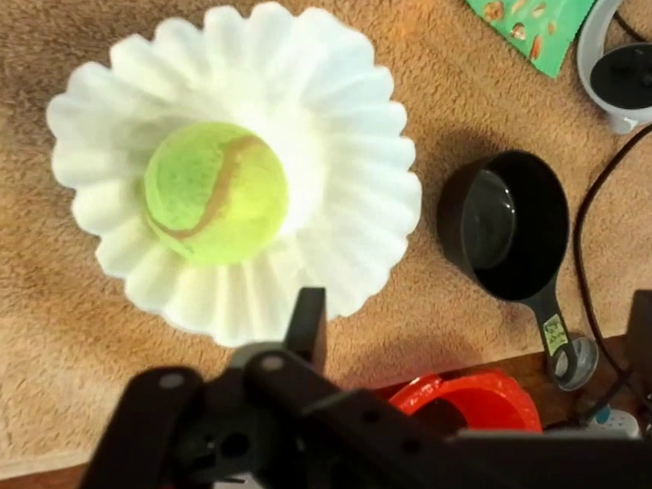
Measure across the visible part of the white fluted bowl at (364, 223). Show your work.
Actual size ≈ 14.9 cm
Edge pixels: (79, 227), (406, 118)
Size in pixels = sqrt((406 - 79)^2 + (227 - 118)^2) = 345 px
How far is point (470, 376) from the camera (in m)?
0.330
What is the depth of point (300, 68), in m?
0.253
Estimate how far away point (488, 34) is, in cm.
34.9
